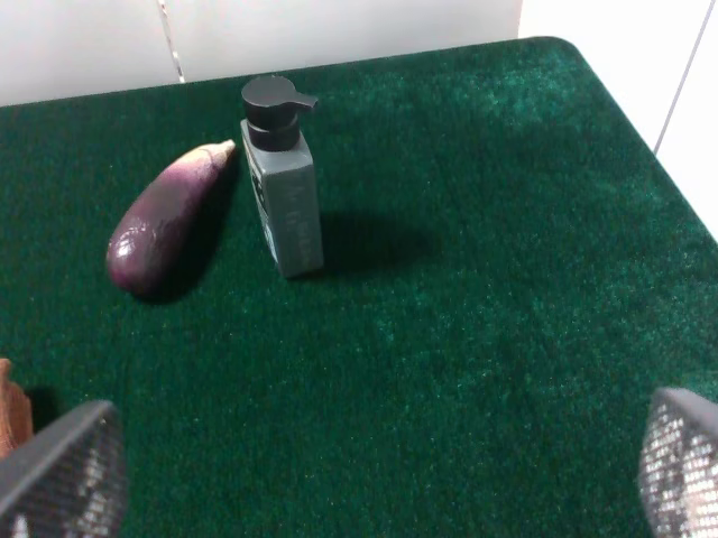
need distance the bottle at pixel x=283, y=195 to the eggplant at pixel x=166, y=218
About 10.2 cm
What's the grasp width for the eggplant?
About 4.4 cm
